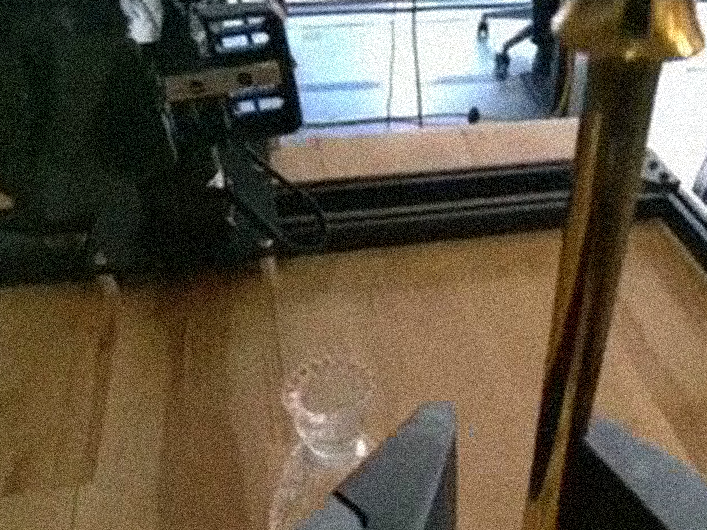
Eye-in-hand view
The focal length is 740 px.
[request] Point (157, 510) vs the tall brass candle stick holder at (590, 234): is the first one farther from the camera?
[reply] Yes.
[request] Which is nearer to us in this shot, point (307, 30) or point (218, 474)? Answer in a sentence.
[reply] It looks like point (218, 474) is nearer.
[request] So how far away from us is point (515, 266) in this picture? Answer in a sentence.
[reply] The depth is 52.9 centimeters.
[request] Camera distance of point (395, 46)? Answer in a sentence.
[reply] I'd estimate 333.5 centimeters.
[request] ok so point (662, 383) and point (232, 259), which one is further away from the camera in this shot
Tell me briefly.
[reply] Point (232, 259).
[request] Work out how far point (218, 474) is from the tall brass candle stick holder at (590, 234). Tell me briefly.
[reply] 35.7 centimeters or so.
